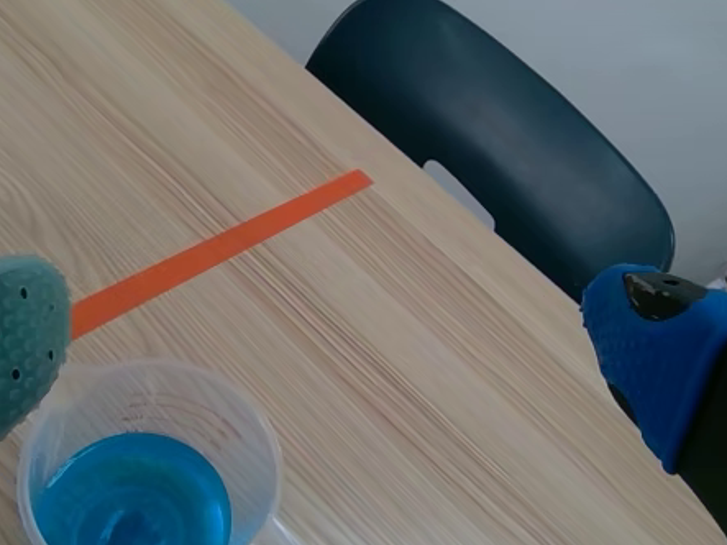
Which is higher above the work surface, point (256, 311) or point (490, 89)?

point (490, 89)

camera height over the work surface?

32.8 cm

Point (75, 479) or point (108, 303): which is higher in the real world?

point (75, 479)

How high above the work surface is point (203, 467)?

4.4 cm

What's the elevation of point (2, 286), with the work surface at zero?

24.4 cm

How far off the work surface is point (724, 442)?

27.6 cm

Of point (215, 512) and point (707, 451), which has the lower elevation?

point (215, 512)

